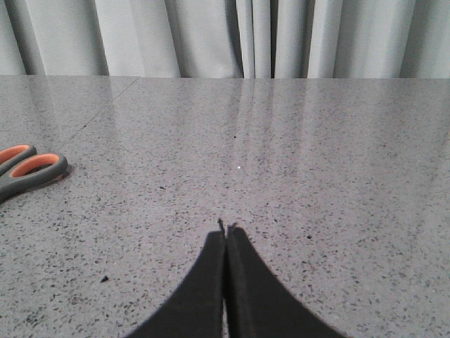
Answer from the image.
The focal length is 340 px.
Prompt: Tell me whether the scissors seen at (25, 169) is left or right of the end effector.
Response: left

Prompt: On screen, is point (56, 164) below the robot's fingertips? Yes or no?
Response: No.

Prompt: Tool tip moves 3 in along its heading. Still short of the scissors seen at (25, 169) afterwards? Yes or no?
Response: Yes.

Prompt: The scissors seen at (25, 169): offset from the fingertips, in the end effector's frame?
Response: Left: 6.9 in / down: 1.7 in / forward: 7.4 in.

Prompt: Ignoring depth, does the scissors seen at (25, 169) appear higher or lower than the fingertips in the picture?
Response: Higher.

